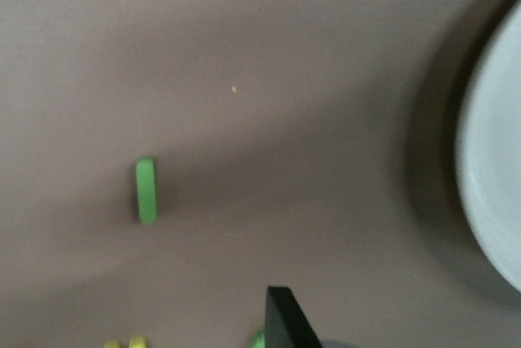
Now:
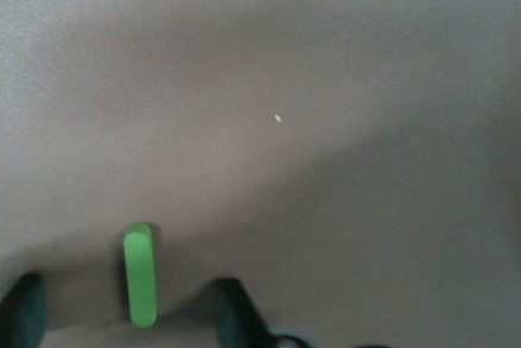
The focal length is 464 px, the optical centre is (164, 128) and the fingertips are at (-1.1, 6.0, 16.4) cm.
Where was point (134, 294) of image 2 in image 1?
[142, 202]
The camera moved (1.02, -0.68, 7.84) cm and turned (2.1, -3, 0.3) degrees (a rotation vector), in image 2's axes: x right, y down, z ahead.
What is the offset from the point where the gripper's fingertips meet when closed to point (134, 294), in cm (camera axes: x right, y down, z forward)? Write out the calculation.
Same point in image 1: (142, 202)
Lens distortion: small
Without the rotation = (142, 202) rotated by (-2.1, 3, -0.3) degrees = (167, 220)
Shift in y = 220 - 294 = -74 px
Pixels from centre = 220 - 128 = 92 px
Depth = (focal length * move down - pixels from centre * move ahead) / shift = (464 * (-0.68) - 92 * 7.84) / (-74) = (-315.52 - 721.28) / (-74) = -1036.8 / (-74) = 14.0 cm
Right of the camera = (x - centre x) * depth / focal length = (134 - 164) * 14.0 / 464 = -0.9 cm
Down from the camera = (y - centre y) * depth / focal length = (294 - 128) * 14.0 / 464 = 5.0 cm
From the fingertips = (right, down, depth) - fingertips = (-0.9, 5.0, 14.0) - (-1.1, 6.0, 16.4) = (0.2, -1.0, -2.4) cm
If I closed now, would that point be between the fingertips? maybe
